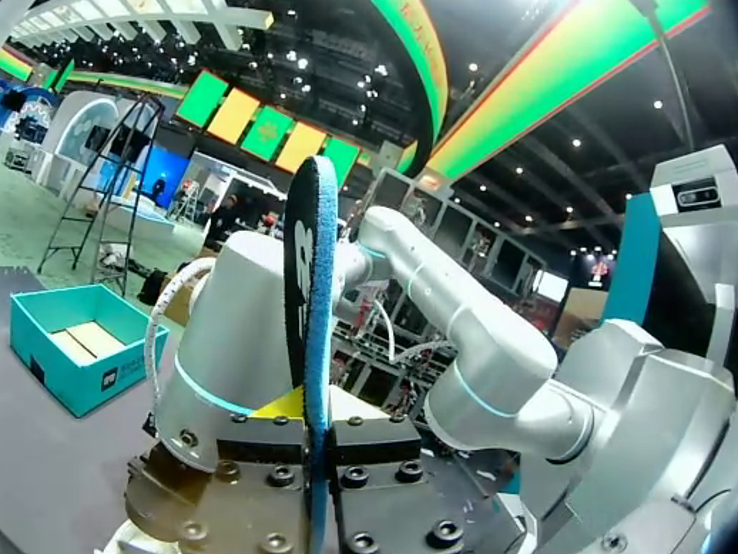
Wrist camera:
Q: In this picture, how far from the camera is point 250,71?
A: Roughly 5.555 m.
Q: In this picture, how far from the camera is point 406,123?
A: Roughly 6.047 m.
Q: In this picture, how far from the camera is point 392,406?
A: Roughly 2.507 m.
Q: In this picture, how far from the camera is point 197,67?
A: Roughly 5.450 m.
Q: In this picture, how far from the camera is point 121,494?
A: Roughly 0.274 m.
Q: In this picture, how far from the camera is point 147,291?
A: Roughly 2.579 m.
